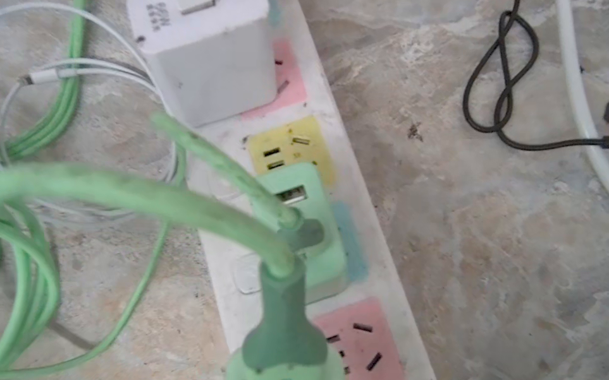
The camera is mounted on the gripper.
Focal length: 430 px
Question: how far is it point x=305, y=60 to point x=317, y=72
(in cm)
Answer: 0.9

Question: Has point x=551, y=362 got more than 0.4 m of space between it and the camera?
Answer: no

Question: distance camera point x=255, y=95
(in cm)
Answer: 20.1

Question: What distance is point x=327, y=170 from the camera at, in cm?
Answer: 19.8

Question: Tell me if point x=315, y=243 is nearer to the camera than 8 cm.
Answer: no

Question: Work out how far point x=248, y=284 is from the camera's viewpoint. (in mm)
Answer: 181

